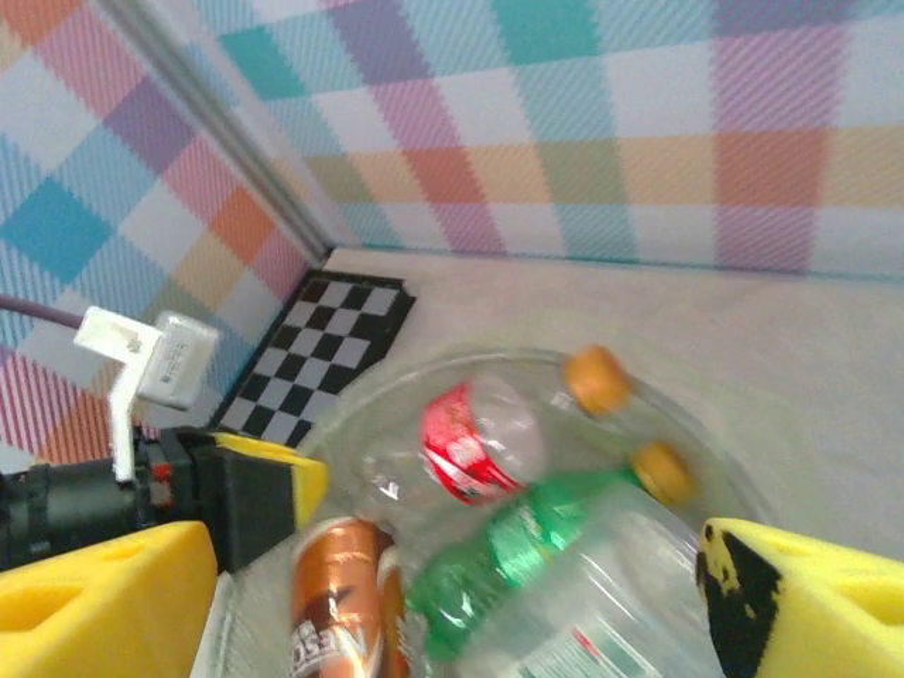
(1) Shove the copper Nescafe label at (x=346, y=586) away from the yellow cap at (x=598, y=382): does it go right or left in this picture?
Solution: left
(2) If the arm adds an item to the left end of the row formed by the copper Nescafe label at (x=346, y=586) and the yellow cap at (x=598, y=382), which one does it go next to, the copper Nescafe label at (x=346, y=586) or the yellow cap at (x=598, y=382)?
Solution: the copper Nescafe label
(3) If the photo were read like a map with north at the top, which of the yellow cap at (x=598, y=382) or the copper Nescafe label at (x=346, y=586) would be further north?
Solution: the yellow cap
